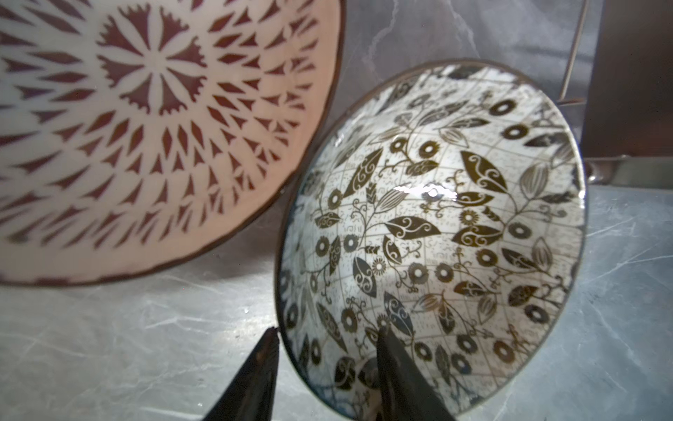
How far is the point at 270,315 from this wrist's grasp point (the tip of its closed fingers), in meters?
0.043

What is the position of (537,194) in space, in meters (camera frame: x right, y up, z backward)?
(0.087, 0.005, -0.098)

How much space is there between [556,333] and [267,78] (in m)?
0.272

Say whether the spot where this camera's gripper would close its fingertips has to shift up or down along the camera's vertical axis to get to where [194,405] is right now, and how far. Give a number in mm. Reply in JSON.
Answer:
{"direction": "down", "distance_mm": 46}

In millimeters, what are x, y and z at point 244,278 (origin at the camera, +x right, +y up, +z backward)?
(-42, -33, -118)

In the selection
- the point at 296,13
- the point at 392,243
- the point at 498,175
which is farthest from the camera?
the point at 392,243

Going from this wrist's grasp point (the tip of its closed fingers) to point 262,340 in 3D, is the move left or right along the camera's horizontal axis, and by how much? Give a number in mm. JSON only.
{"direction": "left", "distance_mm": 24}

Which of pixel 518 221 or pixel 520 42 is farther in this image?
pixel 520 42

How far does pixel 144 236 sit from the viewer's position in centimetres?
6.2

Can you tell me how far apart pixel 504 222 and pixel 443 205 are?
0.087 feet

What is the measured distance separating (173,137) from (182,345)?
9.3 cm

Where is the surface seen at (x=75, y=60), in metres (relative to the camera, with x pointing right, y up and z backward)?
(-0.083, 0.045, -0.077)

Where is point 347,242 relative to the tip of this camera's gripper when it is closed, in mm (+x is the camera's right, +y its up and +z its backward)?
(9, 34, -20)

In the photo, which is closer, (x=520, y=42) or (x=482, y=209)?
(x=482, y=209)

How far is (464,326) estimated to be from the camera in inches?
4.29

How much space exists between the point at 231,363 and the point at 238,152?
0.346ft

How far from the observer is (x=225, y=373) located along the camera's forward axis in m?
0.124

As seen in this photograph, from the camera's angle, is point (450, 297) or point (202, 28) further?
point (450, 297)

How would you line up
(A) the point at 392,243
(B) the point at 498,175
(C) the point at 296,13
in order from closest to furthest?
(C) the point at 296,13
(B) the point at 498,175
(A) the point at 392,243

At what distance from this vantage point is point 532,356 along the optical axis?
0.311ft

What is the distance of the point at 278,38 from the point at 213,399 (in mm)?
160

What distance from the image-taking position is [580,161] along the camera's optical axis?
84 millimetres

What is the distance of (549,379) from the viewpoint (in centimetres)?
20.1

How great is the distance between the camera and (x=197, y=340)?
117mm

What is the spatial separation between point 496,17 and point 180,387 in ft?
0.813

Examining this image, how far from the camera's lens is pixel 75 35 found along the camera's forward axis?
7.6 centimetres

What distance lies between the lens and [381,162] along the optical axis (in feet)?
0.353
